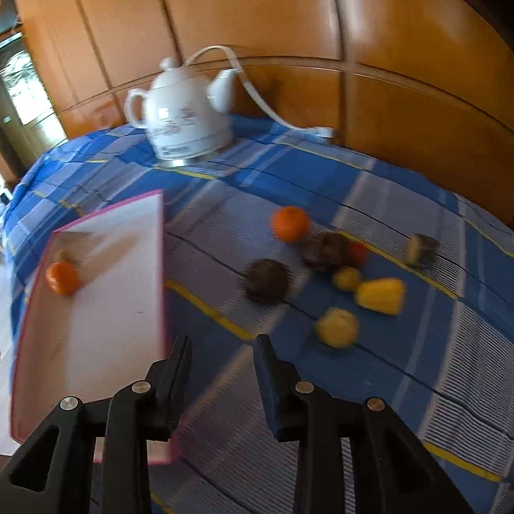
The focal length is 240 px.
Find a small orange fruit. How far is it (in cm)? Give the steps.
Location: (290, 222)
Edges: (272, 215), (306, 232)
Apparent size = sqrt((306 - 272)**2 + (232 - 215)**2) = 38 px
Physical size ~ 3.7 cm
Distance = focal length * physical size / apparent size = 240 * 3.7 / 38 = 23.4 cm
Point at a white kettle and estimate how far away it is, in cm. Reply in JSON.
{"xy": [184, 109], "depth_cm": 31.2}
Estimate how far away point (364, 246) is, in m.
0.230
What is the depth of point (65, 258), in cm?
30.3
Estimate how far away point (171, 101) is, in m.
0.305
